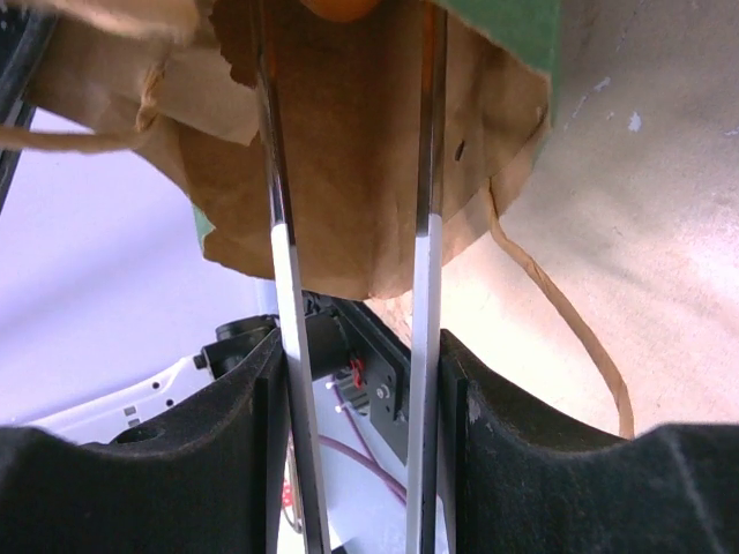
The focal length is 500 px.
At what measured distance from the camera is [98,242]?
634 millimetres

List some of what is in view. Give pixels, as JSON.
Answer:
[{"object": "cord handle", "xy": [562, 312]}]

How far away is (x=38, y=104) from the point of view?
12.0 centimetres

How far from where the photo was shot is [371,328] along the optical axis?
47.5cm

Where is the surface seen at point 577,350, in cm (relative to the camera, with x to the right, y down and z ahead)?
(10.9, 3.9, 26.1)

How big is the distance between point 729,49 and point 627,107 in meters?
0.04

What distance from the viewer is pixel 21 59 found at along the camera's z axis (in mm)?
110

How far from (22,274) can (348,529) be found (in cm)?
58.1

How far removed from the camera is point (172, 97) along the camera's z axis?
133 millimetres

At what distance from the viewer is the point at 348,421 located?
1.936 ft

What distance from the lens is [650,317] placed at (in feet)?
0.72

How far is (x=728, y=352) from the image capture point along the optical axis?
193 mm

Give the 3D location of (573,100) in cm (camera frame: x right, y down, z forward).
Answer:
(9.0, -7.8, 22.1)

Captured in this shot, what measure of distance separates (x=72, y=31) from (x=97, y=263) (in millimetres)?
600

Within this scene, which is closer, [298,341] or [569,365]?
[298,341]

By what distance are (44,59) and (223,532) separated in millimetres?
115

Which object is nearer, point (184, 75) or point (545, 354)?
point (184, 75)

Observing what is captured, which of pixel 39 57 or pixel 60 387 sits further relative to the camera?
pixel 60 387
